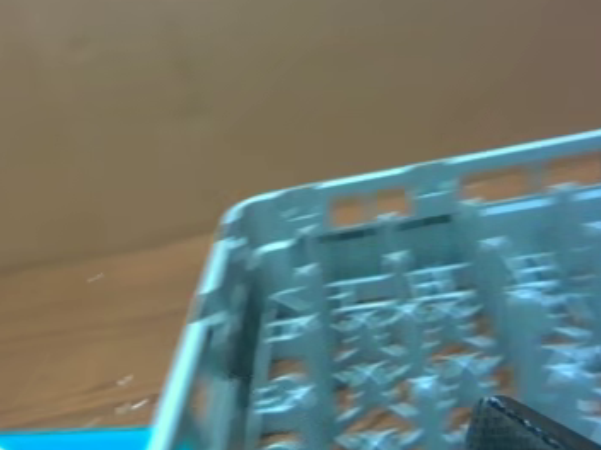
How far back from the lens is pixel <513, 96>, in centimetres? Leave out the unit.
59.1
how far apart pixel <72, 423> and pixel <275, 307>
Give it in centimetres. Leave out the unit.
18.0
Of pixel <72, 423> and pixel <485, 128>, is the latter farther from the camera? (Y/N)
Y
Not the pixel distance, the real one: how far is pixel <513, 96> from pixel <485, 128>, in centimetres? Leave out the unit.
3.9
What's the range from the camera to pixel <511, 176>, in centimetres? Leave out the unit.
44.6
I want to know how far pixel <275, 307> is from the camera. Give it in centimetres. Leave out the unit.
45.1
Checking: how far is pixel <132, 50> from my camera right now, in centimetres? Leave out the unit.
56.6
